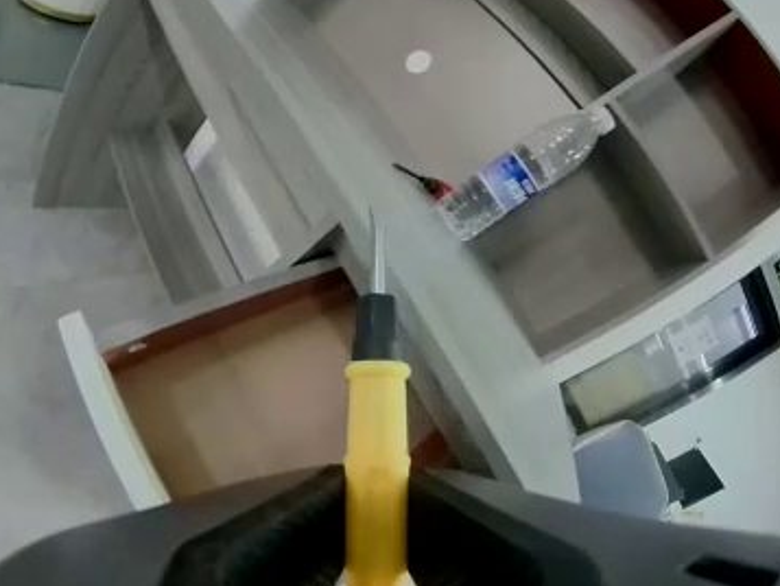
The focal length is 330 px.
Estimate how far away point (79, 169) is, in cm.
60.8
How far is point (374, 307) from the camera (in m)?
0.11
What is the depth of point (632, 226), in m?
0.43
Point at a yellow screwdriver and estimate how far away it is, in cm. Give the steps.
Location: (374, 462)
Edges: (346, 451), (409, 451)
Span in pixels = 409 − 346 = 63 px
Physical span ≈ 2.0 cm
Depth = focal length × physical span / span in pixels = 330 × 2.0 / 63 = 10.5 cm
